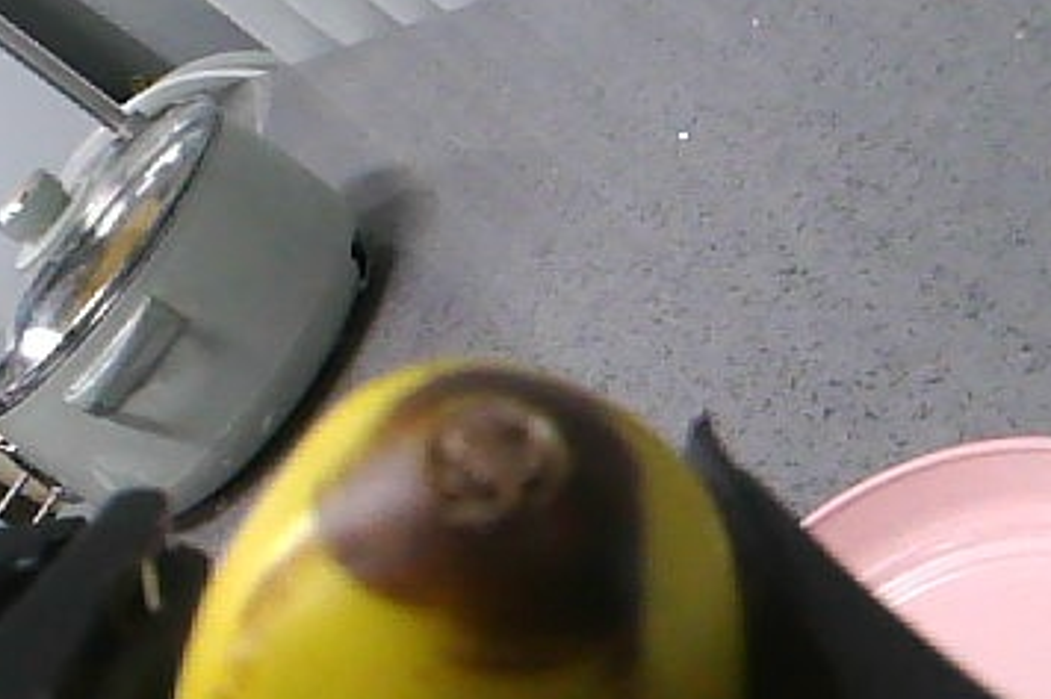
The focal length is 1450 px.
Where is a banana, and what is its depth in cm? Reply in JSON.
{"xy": [459, 697], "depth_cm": 7.2}
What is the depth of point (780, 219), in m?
0.584
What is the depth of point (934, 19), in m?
0.591
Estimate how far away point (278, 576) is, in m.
0.077
